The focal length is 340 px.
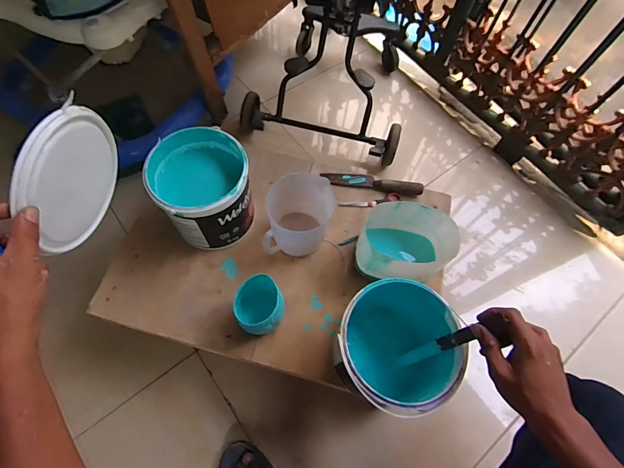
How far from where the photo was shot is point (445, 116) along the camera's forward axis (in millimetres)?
1327

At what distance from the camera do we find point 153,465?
71.5 centimetres

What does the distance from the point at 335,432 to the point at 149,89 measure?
1.097 m

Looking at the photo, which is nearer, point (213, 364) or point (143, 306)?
point (143, 306)

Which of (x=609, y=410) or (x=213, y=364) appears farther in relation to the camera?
(x=213, y=364)

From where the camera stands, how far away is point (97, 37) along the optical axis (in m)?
0.757

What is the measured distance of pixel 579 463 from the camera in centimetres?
36.4

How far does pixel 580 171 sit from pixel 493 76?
0.381 metres

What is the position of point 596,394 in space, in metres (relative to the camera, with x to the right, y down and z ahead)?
(0.459, 0.259, 0.543)

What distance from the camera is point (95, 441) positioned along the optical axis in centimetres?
70.6

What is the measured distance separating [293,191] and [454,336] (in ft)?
1.319

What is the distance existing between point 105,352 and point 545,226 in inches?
56.29

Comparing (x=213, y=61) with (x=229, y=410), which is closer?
(x=229, y=410)

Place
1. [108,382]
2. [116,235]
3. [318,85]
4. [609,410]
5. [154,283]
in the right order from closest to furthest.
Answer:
[609,410]
[154,283]
[108,382]
[116,235]
[318,85]

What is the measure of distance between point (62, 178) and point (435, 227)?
60.0 cm

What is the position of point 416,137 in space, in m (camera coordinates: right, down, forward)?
(0.453, -0.419, 1.463)

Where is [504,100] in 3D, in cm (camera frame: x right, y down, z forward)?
(61.9, -43.0, 108.1)

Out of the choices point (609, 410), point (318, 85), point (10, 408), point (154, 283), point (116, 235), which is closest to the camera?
point (10, 408)

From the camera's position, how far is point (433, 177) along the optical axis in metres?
1.495

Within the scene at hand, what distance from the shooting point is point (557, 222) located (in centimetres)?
118.5

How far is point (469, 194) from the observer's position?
1.383m

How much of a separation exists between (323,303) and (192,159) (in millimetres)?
390

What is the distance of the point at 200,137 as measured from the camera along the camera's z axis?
0.652 metres
